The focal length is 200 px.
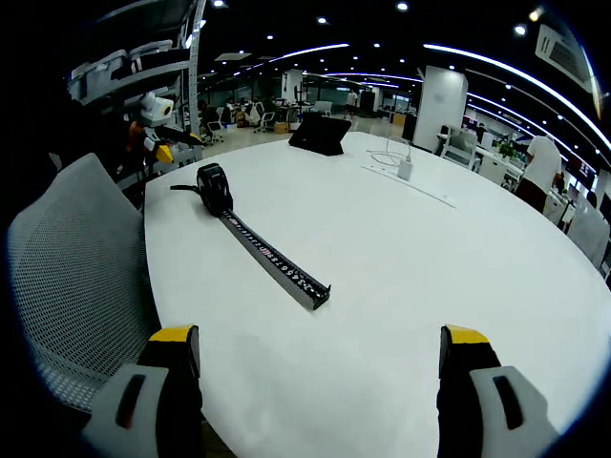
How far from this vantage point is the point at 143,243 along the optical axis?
0.955ft

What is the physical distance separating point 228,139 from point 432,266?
16.152 feet

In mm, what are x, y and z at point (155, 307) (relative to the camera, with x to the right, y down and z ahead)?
(-205, 94, 190)

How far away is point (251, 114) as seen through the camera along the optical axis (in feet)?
15.024

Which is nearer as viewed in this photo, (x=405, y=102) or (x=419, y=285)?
(x=419, y=285)

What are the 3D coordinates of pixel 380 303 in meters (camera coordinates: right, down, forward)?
(0.076, 0.078, 0.212)

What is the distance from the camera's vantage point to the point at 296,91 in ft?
17.010

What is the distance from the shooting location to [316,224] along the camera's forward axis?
1.073ft

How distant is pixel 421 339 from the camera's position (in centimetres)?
17.3

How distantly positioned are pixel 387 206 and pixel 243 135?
5039 mm

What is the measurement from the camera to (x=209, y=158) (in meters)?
0.637

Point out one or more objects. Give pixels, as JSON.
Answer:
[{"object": "grey mesh chair", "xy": [77, 277]}]

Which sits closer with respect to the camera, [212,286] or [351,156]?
[212,286]

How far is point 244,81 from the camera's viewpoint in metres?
4.985

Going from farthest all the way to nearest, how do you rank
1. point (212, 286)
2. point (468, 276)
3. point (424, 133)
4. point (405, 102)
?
point (405, 102)
point (424, 133)
point (468, 276)
point (212, 286)

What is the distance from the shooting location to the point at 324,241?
0.964ft

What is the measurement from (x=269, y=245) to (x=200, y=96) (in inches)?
273.44

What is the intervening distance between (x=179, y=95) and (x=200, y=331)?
70.08 inches
